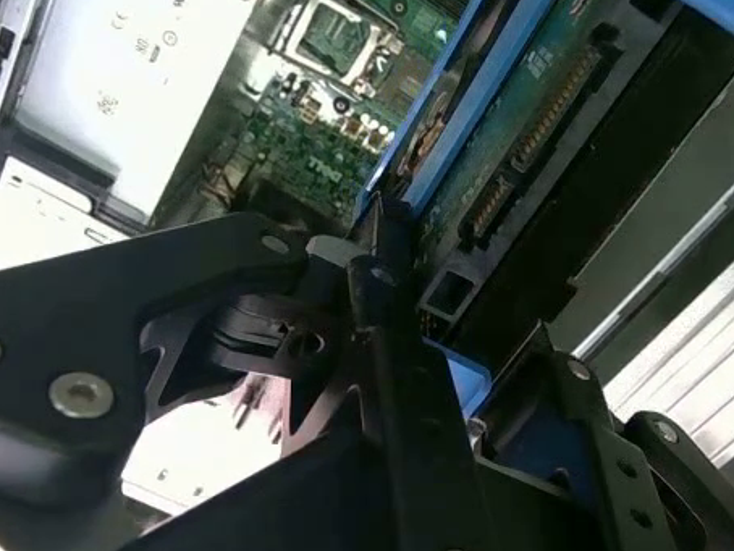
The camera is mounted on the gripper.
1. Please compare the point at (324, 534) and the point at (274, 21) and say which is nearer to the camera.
The point at (324, 534).
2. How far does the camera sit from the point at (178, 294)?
9.0 cm.
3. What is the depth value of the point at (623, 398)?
57.1 cm.
